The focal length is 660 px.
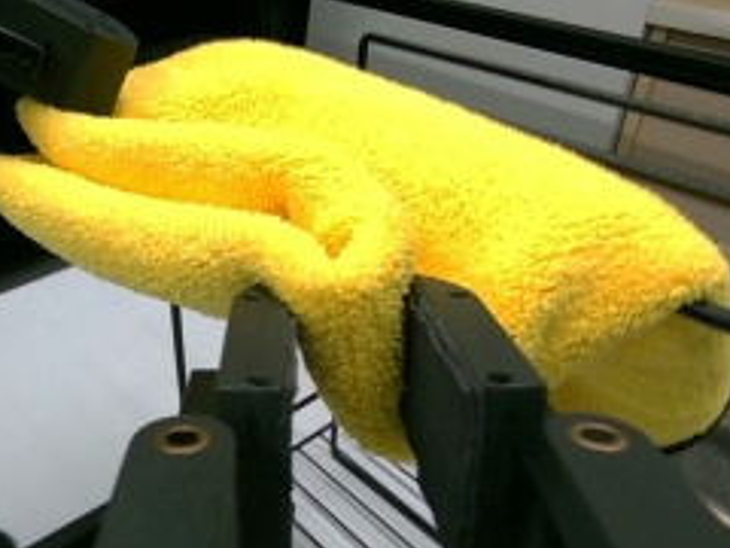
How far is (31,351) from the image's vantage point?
0.48 metres

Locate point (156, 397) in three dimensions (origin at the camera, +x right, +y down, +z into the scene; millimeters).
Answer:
(-150, 88, 460)

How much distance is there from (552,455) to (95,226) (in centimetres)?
9.9

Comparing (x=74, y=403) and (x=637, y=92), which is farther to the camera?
(x=637, y=92)

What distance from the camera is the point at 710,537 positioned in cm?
5.7

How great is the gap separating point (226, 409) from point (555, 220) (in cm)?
6.5

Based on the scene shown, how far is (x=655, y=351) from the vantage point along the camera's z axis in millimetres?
116

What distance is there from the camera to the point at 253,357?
80 mm

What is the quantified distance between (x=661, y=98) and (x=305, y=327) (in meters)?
1.36

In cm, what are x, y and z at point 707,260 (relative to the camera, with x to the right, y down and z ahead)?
(5.2, -0.2, 10.8)

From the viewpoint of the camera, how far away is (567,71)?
1.34 m

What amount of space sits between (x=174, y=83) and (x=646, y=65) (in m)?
0.94

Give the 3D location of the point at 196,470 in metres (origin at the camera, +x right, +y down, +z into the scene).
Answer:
(-0.016, 0.019, 0.061)

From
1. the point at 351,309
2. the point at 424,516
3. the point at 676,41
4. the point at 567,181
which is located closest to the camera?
the point at 351,309

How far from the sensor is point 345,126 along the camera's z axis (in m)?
0.15

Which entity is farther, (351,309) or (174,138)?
(174,138)

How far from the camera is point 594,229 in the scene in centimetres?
10.8

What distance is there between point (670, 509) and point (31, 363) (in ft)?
1.65

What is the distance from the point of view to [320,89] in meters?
0.16

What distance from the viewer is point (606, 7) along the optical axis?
125.9cm

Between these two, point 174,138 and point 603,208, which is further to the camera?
point 174,138

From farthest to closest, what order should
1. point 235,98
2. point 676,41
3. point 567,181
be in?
1. point 676,41
2. point 235,98
3. point 567,181

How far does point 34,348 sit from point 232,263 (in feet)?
1.47
